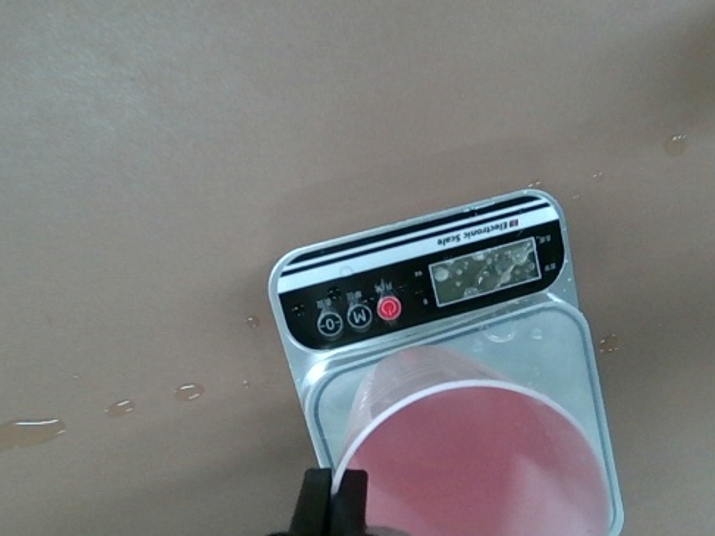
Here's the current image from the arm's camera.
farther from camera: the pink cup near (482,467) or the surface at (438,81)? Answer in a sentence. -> My answer is the surface at (438,81).
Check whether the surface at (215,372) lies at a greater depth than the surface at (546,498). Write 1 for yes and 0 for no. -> 1
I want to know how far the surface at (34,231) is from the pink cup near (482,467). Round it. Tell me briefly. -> Roughly 0.22 m.
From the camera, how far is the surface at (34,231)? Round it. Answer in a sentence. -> Its depth is about 0.26 m.
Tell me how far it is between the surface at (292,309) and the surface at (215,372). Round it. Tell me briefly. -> Around 0.06 m, point to point.
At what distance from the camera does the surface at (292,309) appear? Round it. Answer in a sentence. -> It's 0.27 m away.
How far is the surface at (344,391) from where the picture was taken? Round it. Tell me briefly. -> About 0.27 m.
